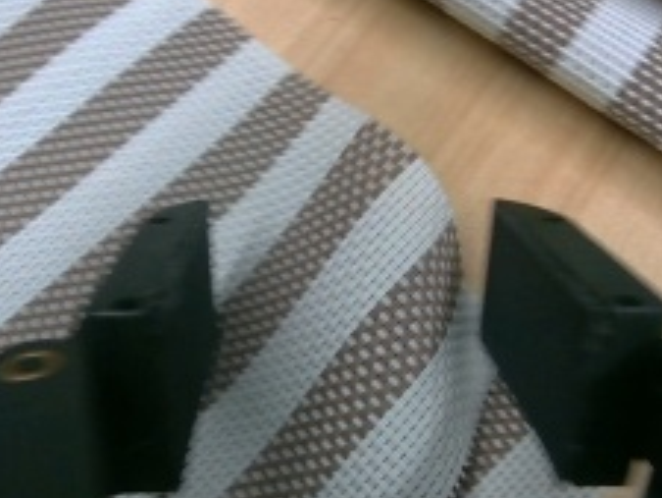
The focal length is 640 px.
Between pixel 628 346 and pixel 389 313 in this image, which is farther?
pixel 389 313

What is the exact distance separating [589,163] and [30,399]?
113mm

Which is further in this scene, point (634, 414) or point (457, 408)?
point (457, 408)

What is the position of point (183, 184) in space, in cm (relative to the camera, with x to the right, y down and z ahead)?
(-3.0, -1.3, 12.9)

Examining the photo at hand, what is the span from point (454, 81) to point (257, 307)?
0.06 metres

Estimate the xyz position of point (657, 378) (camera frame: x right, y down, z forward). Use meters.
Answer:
(0.040, 0.016, 0.078)

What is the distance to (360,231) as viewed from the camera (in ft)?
0.41

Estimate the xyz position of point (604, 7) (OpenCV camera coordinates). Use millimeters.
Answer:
(55, -48, 131)

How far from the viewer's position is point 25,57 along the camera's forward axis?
135 mm

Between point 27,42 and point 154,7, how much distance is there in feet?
0.09

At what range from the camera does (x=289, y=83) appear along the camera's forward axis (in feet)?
0.45

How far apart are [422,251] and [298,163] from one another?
31 millimetres

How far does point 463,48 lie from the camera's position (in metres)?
0.14

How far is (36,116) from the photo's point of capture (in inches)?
5.17

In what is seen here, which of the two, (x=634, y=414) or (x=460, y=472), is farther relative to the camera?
(x=460, y=472)

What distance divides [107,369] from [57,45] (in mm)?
91

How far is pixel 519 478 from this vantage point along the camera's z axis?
4.58 inches

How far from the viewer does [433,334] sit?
11.4 cm

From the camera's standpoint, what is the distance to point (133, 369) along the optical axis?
7.4cm

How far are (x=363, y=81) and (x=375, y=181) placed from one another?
0.071ft

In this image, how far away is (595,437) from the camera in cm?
8.0
